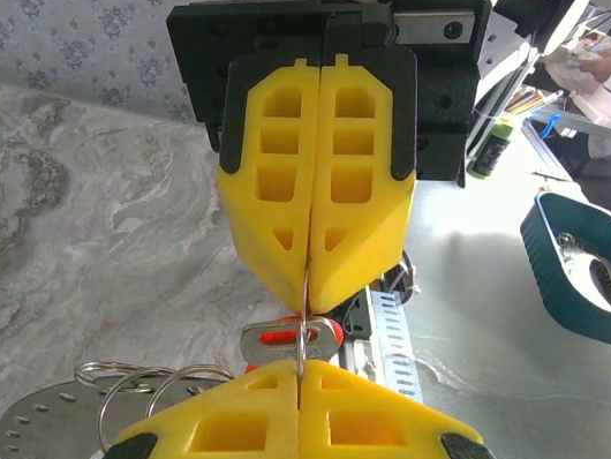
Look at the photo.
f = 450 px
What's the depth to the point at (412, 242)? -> 0.642 m
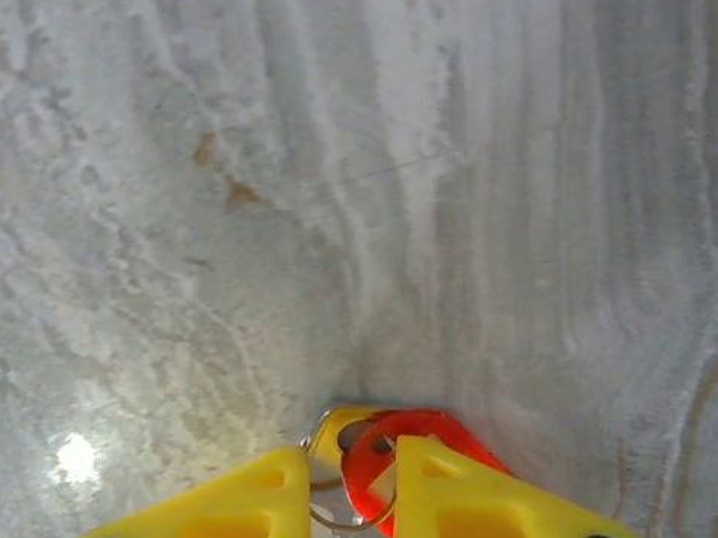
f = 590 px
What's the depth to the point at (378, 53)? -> 0.079 m
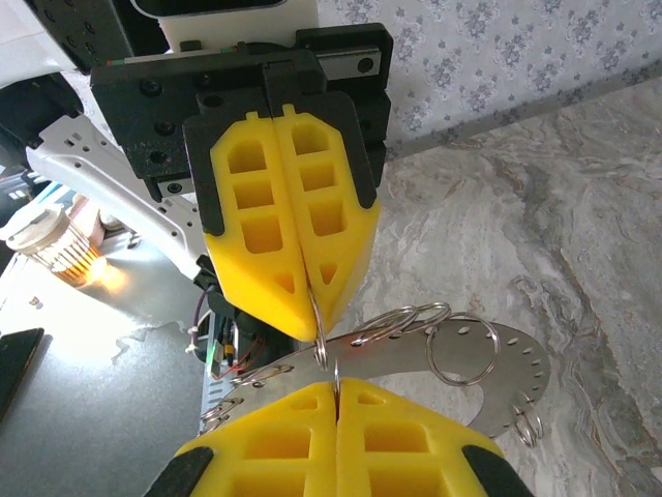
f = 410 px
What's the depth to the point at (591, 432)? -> 0.356 m
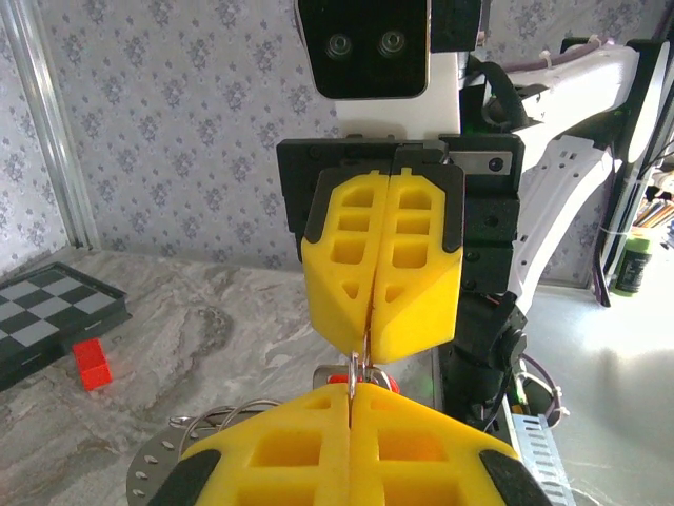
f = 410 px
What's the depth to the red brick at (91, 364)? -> 0.491 m
